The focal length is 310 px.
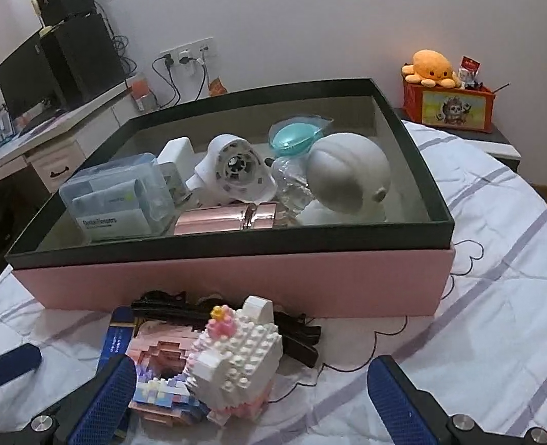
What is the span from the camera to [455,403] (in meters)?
0.105

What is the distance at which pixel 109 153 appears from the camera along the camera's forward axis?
0.305m

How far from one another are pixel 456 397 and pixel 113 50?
152.3 centimetres

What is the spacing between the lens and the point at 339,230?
0.407ft

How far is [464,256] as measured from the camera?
16.9 cm

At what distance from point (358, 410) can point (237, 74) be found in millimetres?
1338

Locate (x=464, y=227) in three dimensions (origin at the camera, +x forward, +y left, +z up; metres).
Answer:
(0.187, -0.130, 0.002)

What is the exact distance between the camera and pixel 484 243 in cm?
17.3

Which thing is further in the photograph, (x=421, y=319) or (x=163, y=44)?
(x=163, y=44)

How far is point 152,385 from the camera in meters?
0.120

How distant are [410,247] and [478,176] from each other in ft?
0.549

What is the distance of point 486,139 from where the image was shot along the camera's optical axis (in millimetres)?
916

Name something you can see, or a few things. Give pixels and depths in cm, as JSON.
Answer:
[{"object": "rose-gold tube", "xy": [230, 220], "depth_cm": 15.4}, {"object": "black clip", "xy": [298, 329], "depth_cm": 14.3}, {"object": "pink block model", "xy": [164, 373], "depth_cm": 13.4}]

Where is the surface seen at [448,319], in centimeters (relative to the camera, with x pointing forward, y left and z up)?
(14.0, -9.2, -4.6)

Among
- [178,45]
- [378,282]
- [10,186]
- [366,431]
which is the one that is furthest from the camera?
[10,186]

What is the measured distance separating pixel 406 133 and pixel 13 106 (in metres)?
1.915

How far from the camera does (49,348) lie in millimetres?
167

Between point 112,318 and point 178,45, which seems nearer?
point 112,318
